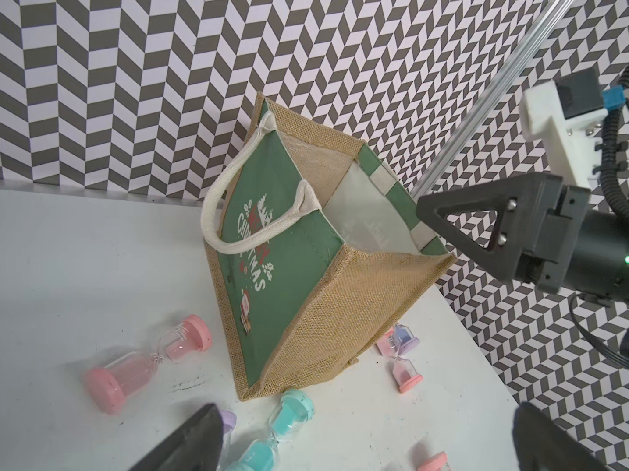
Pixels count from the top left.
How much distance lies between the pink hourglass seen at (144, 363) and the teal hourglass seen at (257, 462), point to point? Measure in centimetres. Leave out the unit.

14

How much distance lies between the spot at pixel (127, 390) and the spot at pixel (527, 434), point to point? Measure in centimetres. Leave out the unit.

33

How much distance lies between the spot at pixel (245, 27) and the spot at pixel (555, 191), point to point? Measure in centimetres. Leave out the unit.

40

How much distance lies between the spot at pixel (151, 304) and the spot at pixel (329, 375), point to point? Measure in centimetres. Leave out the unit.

24

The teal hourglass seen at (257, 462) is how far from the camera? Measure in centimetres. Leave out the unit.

29

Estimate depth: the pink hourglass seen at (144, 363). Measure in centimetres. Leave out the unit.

31

